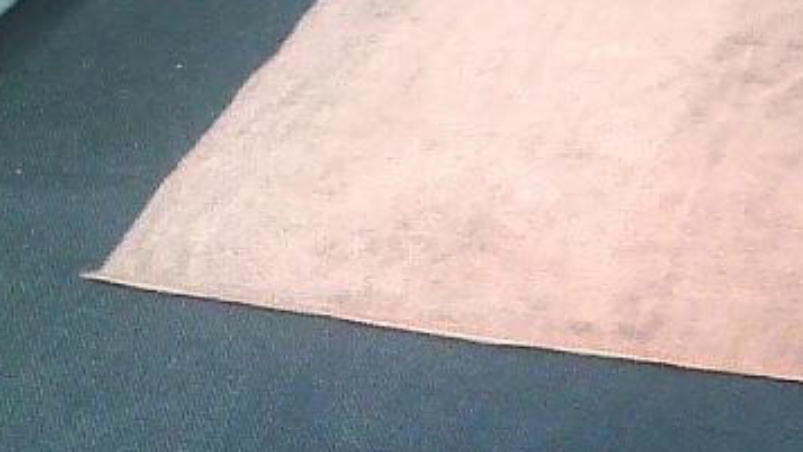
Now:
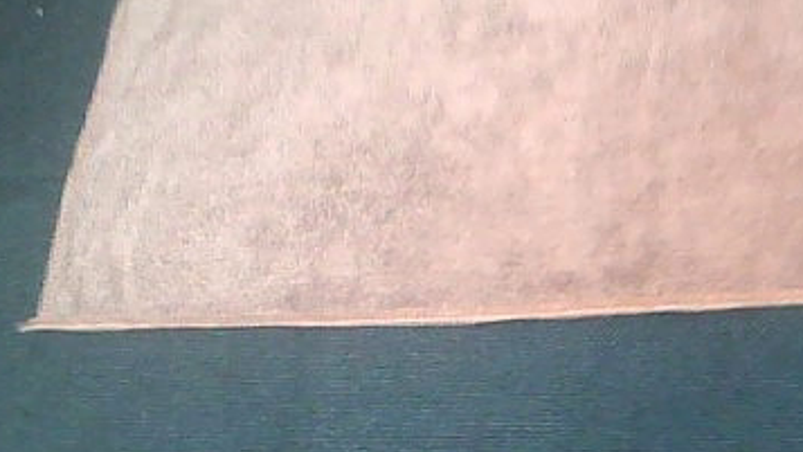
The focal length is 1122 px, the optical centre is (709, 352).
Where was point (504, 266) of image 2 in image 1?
[533, 309]
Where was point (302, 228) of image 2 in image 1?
[366, 252]
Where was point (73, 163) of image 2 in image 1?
[173, 171]
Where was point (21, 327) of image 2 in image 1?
[82, 274]
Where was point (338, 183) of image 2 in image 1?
[407, 228]
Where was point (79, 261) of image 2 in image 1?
[155, 239]
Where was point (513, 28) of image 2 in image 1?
[582, 156]
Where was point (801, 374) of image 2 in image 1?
[763, 426]
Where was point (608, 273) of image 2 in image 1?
[619, 328]
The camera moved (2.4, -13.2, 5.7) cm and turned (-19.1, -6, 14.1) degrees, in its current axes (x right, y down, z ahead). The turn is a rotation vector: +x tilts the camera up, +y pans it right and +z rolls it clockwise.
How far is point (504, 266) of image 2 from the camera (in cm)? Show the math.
In image 1: (533, 309)
Lens distortion: small
Without the rotation = (533, 309) rotated by (19.1, 6, -14.1) degrees = (591, -45)
Parallax in y = -45 - 266 = -311 px
Pixels from centre = -45 - 352 = -397 px
Depth = (focal length * move down - pixels from centre * move ahead) / parallax = (1122 * (-13.2) - (-397) * 5.7) / (-311) = (-14810.4 - (-2262.9)) / (-311) = -12547.5 / (-311) = 40.3 cm
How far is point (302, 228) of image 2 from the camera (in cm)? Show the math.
In image 1: (366, 252)
Lens distortion: small
Without the rotation = (366, 252) rotated by (19.1, 6, -14.1) degrees = (408, -59)
Parallax in y = -59 - 228 = -287 px
Pixels from centre = -59 - 352 = -411 px
Depth = (focal length * move down - pixels from centre * move ahead) / parallax = (1122 * (-13.2) - (-411) * 5.7) / (-287) = (-14810.4 - (-2342.7)) / (-287) = -12467.7 / (-287) = 43.4 cm
